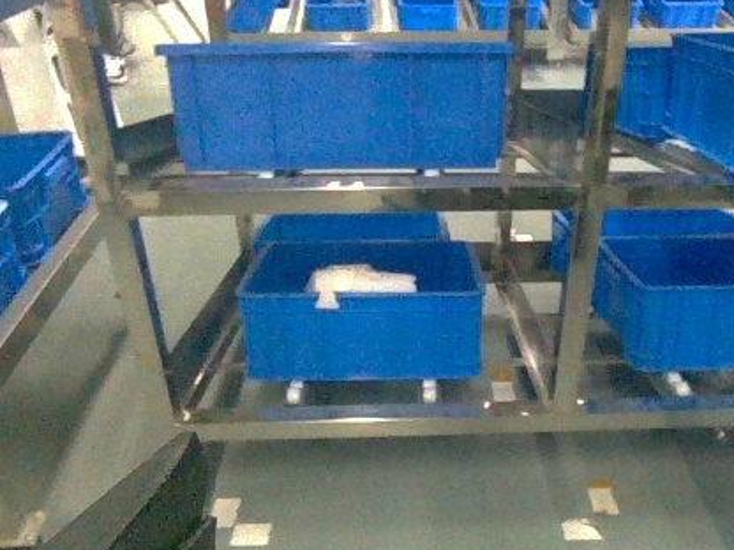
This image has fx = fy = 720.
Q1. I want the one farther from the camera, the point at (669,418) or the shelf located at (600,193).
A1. The point at (669,418)

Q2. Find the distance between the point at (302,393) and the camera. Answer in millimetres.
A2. 1289 mm

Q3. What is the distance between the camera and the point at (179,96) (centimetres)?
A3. 99.3 cm

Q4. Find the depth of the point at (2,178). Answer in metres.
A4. 1.607 m

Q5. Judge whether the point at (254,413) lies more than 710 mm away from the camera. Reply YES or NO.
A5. YES

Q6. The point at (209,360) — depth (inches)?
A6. 55.9 in

